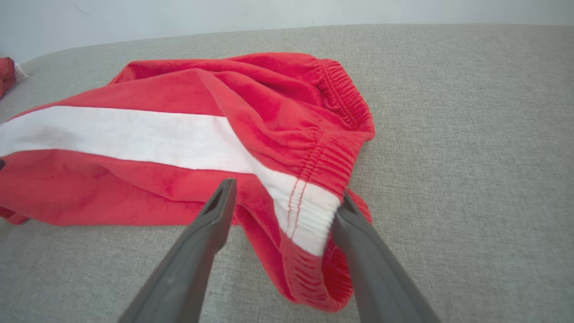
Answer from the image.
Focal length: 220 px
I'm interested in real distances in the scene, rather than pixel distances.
The estimated distance from pixel (509, 211) to pixel (429, 234) is five centimetres.
The estimated distance from pixel (249, 295) to pixel (529, 141) is twenty-one centimetres.
The estimated distance from pixel (270, 148) to pixel (328, 149) is three centimetres.
From the viewpoint of this photo, pixel (529, 141) is fourteen centimetres away.
The depth of pixel (328, 149) is ten centimetres.
The range from the camera to pixel (429, 234) is twelve centimetres.
Pixel (394, 121) is at a depth of seventeen centimetres.
Looking through the camera, pixel (249, 295) is about twelve centimetres away.
